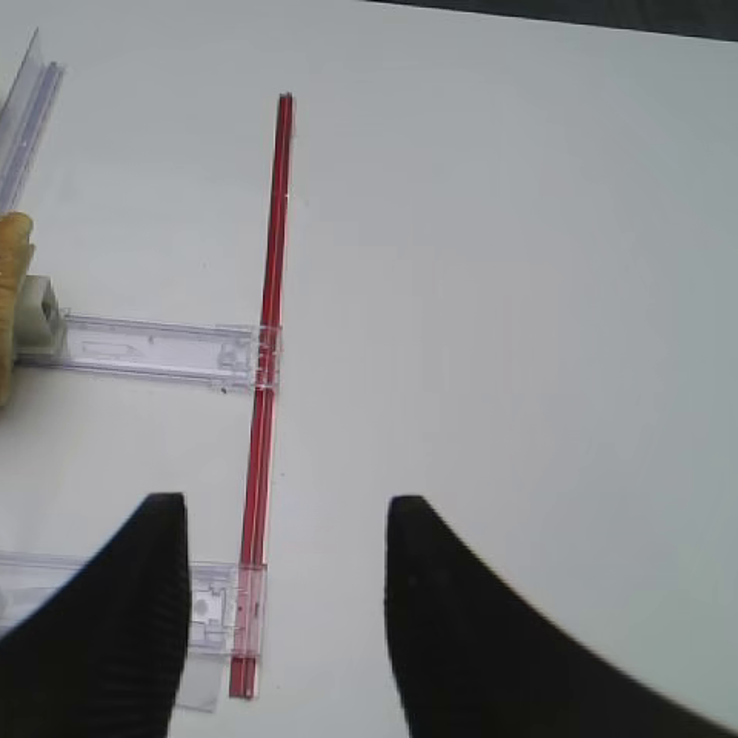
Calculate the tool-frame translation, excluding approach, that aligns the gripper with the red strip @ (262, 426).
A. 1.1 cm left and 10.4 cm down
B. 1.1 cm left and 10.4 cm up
A. 1.1 cm left and 10.4 cm down

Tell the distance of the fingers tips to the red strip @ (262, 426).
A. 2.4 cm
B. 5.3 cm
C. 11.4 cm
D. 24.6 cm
D. 24.6 cm

